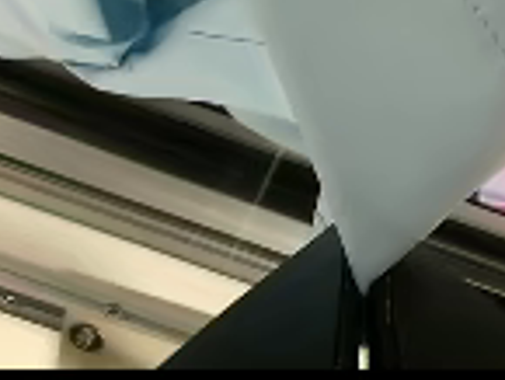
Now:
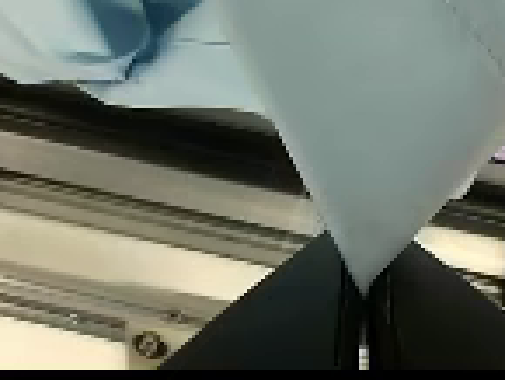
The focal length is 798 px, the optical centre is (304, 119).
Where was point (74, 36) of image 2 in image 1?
[76, 17]
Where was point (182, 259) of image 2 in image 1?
[129, 254]
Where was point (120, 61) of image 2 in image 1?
[116, 47]
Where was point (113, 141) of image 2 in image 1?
[82, 126]
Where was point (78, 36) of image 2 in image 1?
[79, 18]
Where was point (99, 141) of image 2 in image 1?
[68, 124]
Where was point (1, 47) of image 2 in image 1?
out of view
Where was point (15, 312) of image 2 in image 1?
out of view
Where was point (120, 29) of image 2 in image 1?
[120, 17]
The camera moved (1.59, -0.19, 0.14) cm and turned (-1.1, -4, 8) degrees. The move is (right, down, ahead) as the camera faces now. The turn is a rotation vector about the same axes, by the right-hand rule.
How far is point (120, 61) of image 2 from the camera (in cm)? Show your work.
Match in image 1: (116, 47)
Lens distortion: small
Without the rotation = (116, 47) rotated by (1.1, 4, -8) degrees = (164, 55)
Shift in x = 164 − 120 = 44 px
Pixels from centre = 164 − 304 = -140 px
Depth = (focal length × move right − pixels from centre × move ahead) / shift = (798 × 1.59 − (-140) × 0.14) / 44 = (1268.82 − (-19.6)) / 44 = 1288.42 / 44 = 29.3 cm
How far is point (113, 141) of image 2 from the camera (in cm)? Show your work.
Match in image 1: (82, 126)
Lens distortion: small
Without the rotation = (82, 126) rotated by (1.1, 4, -8) degrees = (143, 137)
Shift in x = 143 − 113 = 30 px
Pixels from centre = 143 − 304 = -161 px
Depth = (focal length × move right − pixels from centre × move ahead) / shift = (798 × 1.59 − (-161) × 0.14) / 30 = (1268.82 − (-22.54)) / 30 = 1291.36 / 30 = 43.0 cm
